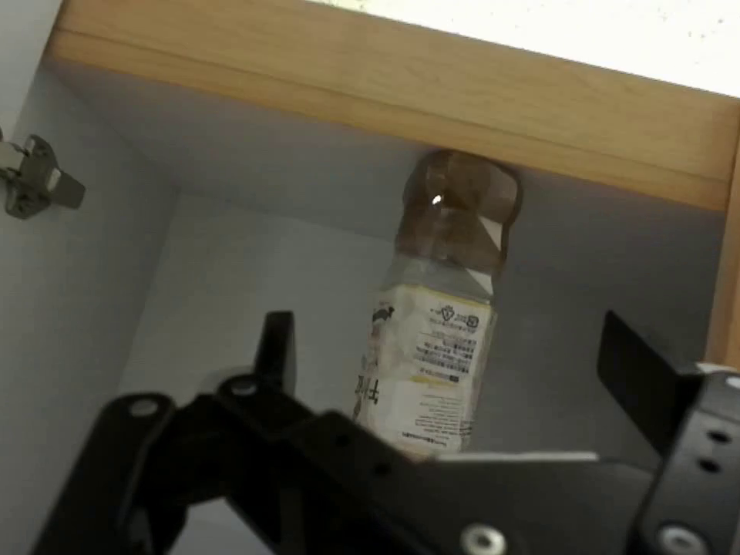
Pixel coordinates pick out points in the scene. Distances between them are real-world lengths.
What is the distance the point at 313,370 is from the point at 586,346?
279mm

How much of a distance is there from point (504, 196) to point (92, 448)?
26.6 cm

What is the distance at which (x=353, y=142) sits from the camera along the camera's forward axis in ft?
1.125

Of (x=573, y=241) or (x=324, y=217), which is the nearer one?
(x=573, y=241)

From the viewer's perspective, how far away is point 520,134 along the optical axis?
31.8 cm

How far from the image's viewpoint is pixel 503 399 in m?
0.580

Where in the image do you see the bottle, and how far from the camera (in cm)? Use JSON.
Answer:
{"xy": [438, 338], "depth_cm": 30.0}

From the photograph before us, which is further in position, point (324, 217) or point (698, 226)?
point (324, 217)

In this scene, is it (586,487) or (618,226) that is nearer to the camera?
(586,487)

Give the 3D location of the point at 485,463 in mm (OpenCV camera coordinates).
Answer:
(20, 32, 98)

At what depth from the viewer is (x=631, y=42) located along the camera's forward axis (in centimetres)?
63.6

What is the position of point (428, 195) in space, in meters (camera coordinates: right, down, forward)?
(0.033, -0.046, 0.321)

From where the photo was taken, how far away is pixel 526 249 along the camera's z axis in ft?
1.592

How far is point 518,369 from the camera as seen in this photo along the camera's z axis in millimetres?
582

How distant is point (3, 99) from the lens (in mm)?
300

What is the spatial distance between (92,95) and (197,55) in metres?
0.094

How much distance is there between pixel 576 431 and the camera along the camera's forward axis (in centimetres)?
57.6

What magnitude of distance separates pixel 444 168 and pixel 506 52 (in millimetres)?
73
